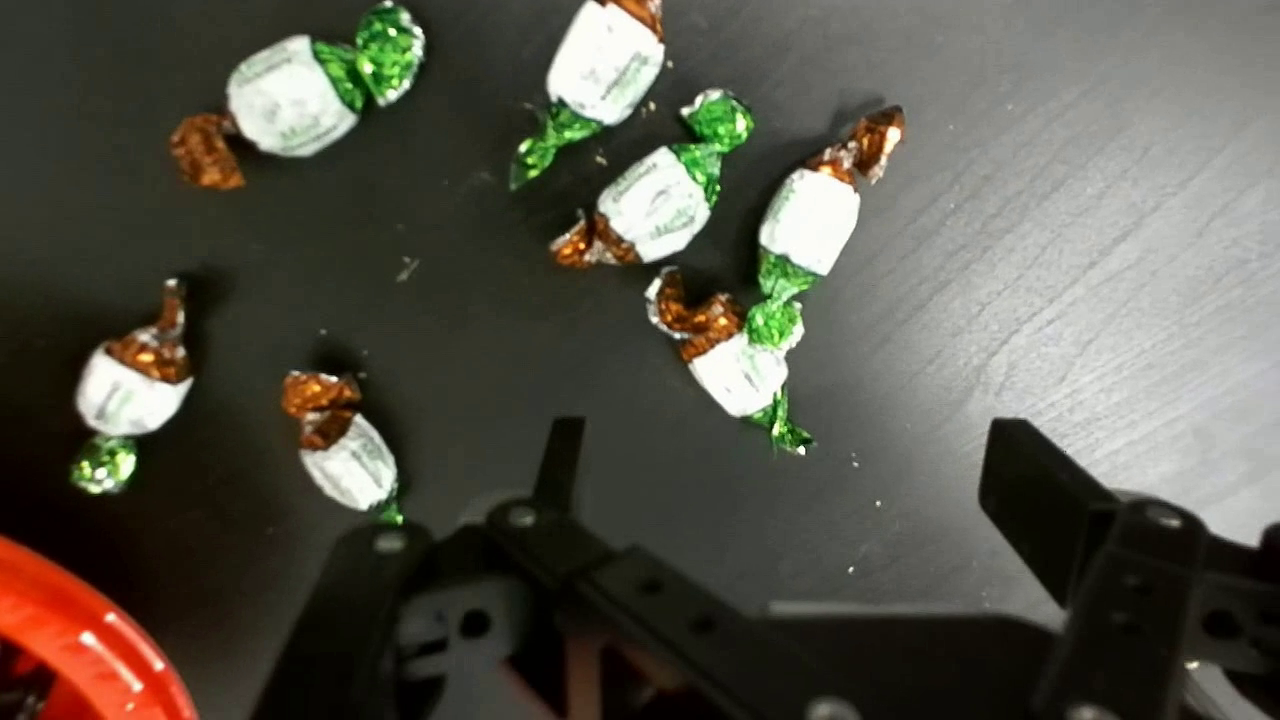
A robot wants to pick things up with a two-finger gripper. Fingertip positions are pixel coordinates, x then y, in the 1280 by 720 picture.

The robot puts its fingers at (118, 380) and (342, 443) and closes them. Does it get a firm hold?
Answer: No

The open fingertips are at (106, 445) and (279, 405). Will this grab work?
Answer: No

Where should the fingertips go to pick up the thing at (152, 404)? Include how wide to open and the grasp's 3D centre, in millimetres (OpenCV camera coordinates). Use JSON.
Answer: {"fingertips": [[65, 311], [241, 394]], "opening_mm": 43, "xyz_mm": [-124, -2, 186]}

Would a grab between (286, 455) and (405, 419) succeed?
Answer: Yes

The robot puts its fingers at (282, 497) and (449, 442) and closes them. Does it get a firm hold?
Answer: Yes

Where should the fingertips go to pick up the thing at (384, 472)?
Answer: [[273, 460], [416, 413]]

